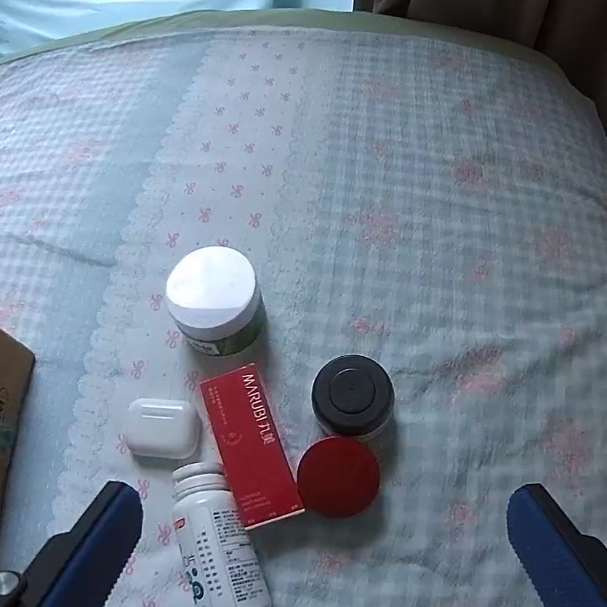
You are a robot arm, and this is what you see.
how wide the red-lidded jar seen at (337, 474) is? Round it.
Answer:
5 centimetres.
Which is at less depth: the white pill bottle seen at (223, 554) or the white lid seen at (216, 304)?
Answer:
The white pill bottle.
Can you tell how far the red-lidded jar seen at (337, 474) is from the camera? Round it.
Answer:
27 centimetres.
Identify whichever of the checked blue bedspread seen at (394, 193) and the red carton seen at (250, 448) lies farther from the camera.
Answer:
The checked blue bedspread.
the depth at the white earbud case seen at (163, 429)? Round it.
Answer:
31 centimetres.
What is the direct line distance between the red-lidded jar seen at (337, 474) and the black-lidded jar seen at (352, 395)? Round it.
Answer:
5 centimetres.
